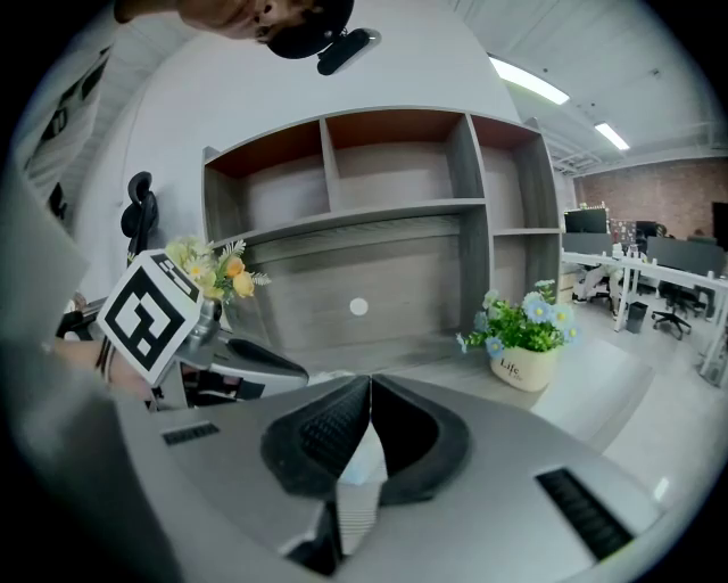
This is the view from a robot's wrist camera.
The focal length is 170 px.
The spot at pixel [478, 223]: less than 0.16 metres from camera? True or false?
false
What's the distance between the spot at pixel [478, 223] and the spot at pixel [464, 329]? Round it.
About 0.29 metres, straight-line.
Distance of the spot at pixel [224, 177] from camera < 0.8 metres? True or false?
true
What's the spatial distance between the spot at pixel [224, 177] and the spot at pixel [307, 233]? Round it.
~0.29 metres
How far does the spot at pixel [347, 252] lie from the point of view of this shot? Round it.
Looks like 0.43 metres.
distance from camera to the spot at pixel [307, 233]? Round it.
Roughly 0.41 metres from the viewpoint.
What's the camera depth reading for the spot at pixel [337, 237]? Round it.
The depth is 0.41 metres.
